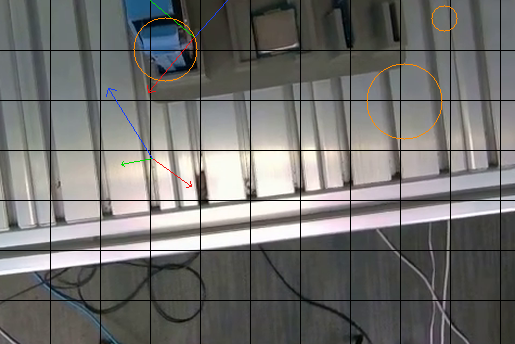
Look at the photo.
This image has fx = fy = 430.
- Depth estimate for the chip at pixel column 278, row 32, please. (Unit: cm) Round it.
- 33 centimetres.
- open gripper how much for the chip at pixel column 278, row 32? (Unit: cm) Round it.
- 3 centimetres.
